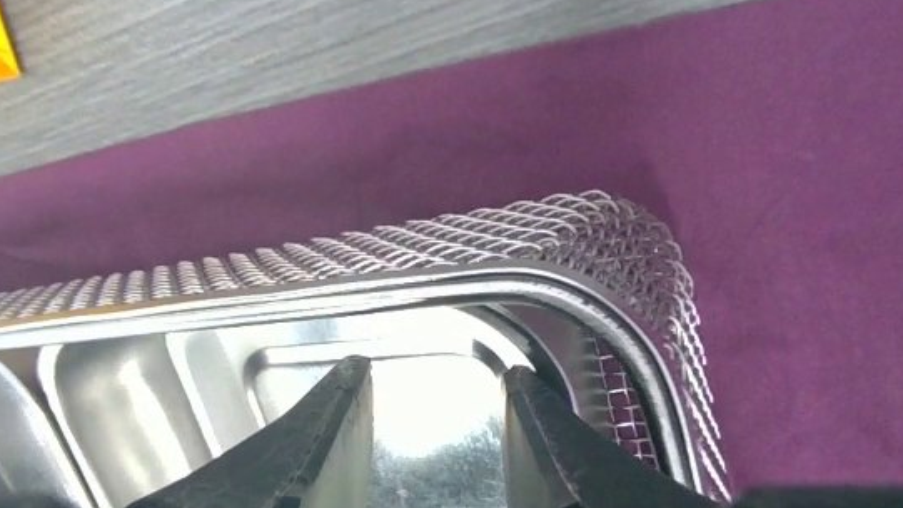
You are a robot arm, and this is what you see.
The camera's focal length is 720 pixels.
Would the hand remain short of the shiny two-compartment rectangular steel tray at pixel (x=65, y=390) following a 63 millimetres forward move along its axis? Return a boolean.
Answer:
false
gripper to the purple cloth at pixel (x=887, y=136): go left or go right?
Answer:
right
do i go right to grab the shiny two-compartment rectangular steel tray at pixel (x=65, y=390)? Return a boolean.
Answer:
false
